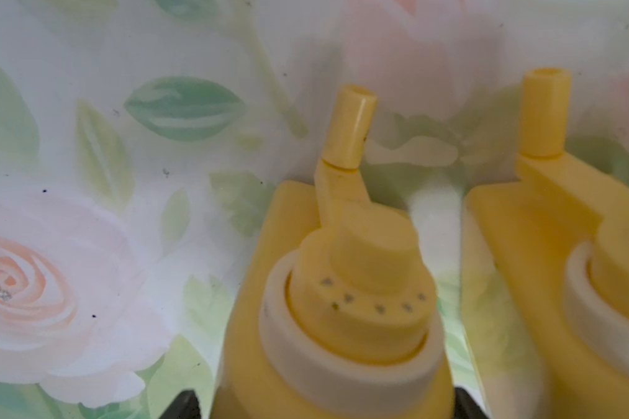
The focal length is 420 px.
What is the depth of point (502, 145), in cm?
13.2
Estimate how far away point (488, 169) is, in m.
0.136
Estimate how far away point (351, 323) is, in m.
0.067
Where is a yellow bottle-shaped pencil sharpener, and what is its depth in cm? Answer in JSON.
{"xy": [333, 404], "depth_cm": 6.7}
